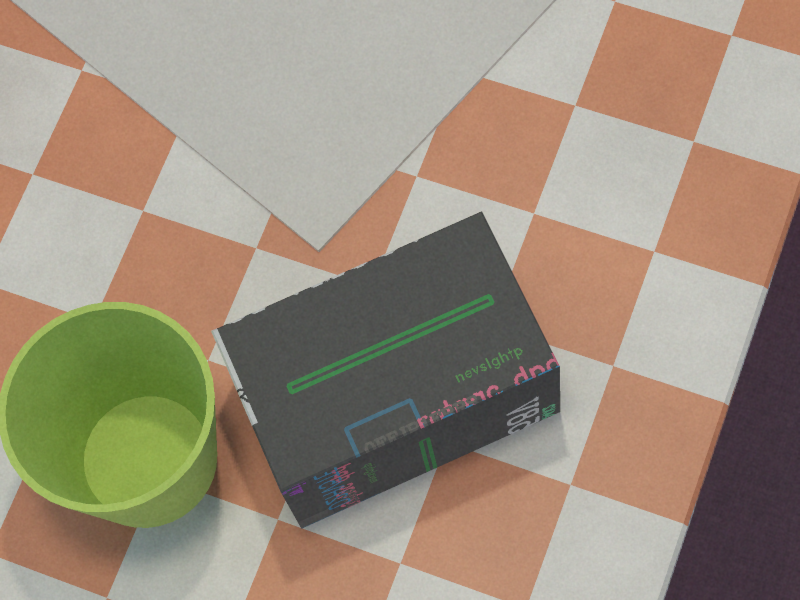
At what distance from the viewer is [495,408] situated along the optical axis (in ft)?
2.526

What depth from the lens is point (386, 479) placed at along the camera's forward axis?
0.794 m

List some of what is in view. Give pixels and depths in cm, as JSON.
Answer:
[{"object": "box", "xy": [391, 369], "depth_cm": 76.0}]

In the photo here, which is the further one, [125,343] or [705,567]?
[705,567]

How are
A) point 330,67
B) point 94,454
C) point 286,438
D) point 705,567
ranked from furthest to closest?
point 705,567 → point 330,67 → point 94,454 → point 286,438

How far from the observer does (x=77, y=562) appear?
81.0 centimetres

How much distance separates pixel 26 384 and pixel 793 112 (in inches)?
13.83

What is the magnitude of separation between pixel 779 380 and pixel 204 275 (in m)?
0.703

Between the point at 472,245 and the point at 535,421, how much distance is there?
3.36 inches

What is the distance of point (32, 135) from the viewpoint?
2.886 feet

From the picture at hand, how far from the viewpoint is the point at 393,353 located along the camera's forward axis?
0.763 meters

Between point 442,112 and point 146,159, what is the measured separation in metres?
0.134

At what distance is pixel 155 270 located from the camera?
2.795ft

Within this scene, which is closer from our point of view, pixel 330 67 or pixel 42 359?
pixel 42 359

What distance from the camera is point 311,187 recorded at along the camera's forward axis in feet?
2.810

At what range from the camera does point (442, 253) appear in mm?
775

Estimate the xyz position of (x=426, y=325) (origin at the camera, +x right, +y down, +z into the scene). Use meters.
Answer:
(0.010, 0.010, 0.765)

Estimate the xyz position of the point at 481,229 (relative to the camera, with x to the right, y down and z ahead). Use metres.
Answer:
(0.033, -0.028, 0.777)
